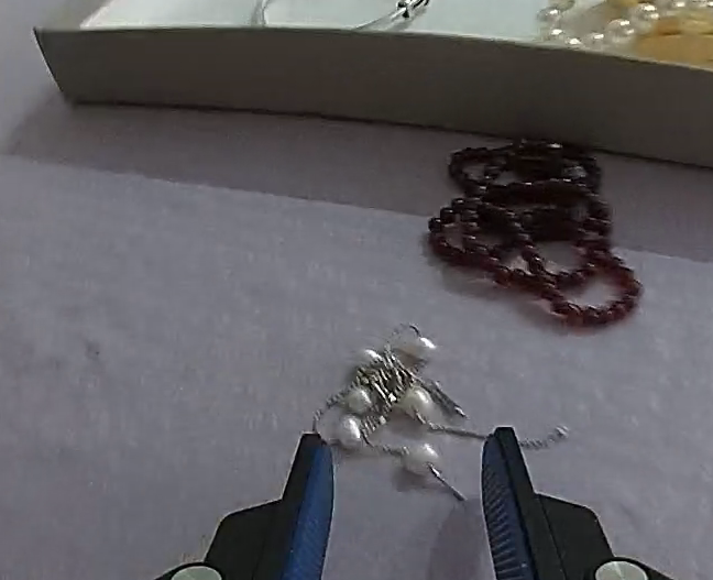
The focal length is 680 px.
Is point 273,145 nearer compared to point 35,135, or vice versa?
point 273,145

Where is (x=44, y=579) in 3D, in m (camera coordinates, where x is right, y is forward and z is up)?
(-0.071, 0.131, -0.064)

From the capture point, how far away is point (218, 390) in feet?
0.512

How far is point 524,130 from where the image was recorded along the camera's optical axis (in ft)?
0.599

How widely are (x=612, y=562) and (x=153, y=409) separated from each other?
0.369 feet

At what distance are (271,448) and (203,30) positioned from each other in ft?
0.412

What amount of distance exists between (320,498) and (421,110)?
121mm

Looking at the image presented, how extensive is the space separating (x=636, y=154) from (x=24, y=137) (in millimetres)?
222

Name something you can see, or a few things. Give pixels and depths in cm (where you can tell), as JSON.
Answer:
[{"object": "pearl strand", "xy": [697, 8]}, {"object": "grey tray", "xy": [410, 85], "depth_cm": 18.4}, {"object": "dark red bead bracelet", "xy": [537, 233]}]

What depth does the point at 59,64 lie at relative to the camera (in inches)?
8.95

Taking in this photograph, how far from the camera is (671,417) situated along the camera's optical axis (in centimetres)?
13.2

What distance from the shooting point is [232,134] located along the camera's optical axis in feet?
0.705

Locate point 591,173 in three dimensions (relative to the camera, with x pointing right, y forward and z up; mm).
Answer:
(63, 175, 32)

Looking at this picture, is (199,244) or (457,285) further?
(199,244)

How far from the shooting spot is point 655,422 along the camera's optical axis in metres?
0.132

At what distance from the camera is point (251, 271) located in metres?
0.177

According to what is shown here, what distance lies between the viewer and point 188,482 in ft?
0.466
